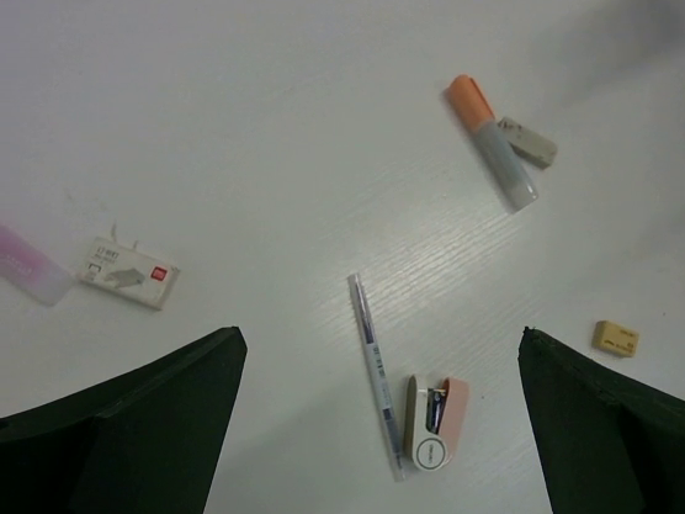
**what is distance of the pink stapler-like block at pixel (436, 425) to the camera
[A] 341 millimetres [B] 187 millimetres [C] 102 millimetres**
[A]

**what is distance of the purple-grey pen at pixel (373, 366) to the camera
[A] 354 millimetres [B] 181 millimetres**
[A]

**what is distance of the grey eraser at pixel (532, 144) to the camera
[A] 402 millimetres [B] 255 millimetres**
[A]

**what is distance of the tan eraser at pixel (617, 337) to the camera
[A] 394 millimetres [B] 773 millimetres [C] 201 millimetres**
[A]

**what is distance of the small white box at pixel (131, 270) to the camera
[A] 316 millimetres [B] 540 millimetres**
[A]

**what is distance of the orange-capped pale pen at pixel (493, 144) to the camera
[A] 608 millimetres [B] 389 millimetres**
[B]

